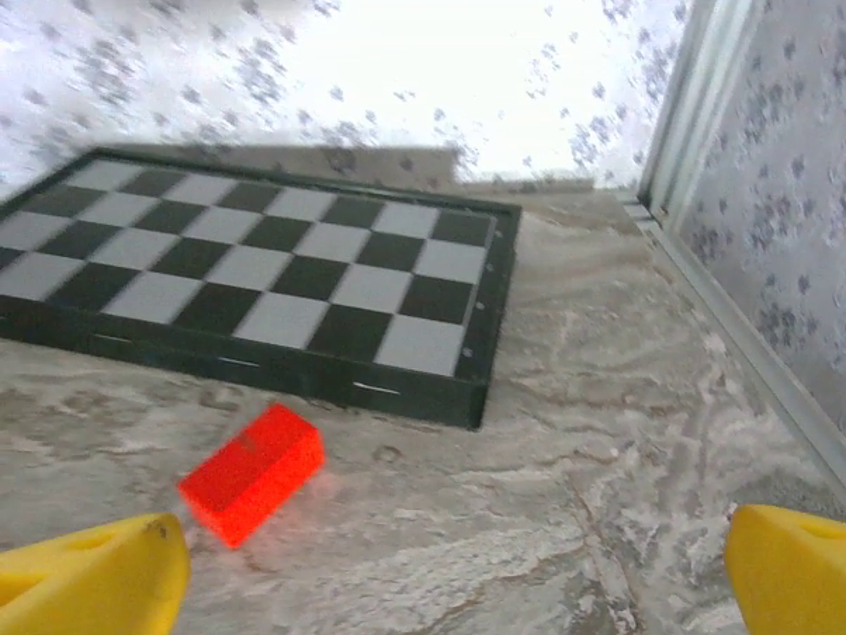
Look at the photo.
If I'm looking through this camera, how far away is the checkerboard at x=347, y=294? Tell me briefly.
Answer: Close to 32.7 cm.
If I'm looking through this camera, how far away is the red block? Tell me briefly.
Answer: Close to 25.0 cm.
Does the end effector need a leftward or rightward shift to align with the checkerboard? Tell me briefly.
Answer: The answer is left.
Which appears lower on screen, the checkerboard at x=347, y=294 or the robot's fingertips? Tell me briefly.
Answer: The robot's fingertips are lower in the camera image.
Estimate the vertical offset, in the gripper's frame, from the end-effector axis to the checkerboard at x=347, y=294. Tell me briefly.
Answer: It's 4.8 cm down.
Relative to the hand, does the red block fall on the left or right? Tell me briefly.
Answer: Going by the photo, left.
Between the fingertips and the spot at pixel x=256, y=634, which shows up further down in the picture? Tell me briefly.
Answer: The spot at pixel x=256, y=634 is further down in the picture.
